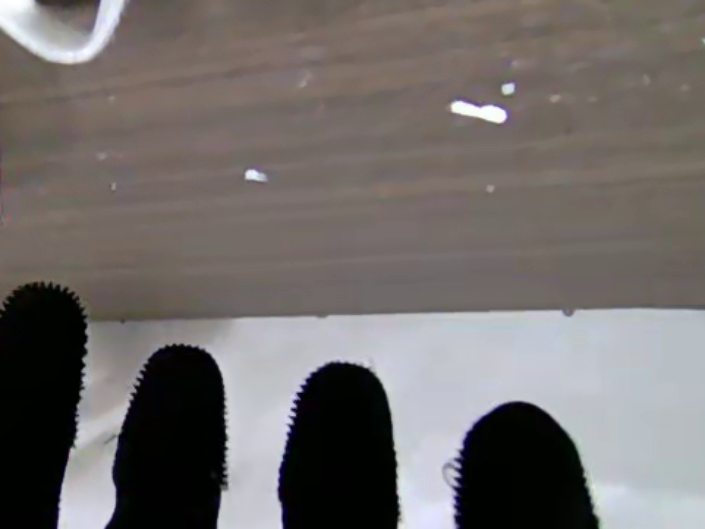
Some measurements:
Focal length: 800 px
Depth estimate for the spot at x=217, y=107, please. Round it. It's 20 centimeters away.
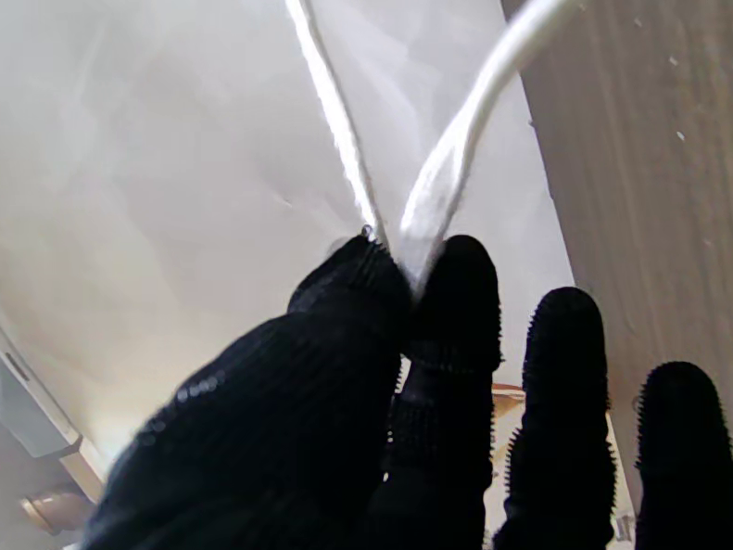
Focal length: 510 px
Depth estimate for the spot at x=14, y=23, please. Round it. It's 40 centimeters away.
